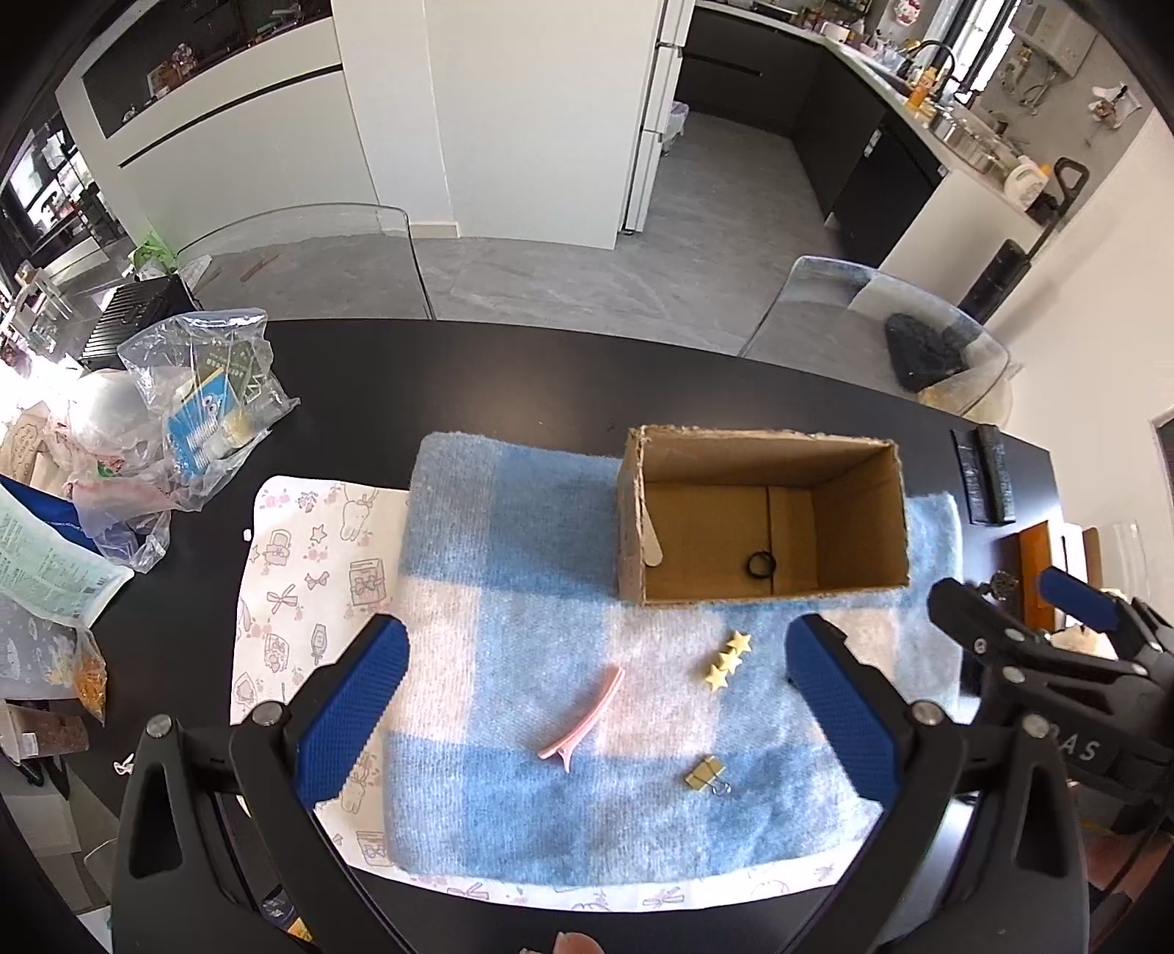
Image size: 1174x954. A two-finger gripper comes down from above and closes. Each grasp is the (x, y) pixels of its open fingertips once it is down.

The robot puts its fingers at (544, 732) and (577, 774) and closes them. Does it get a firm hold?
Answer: Yes

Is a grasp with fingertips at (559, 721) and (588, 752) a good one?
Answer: Yes

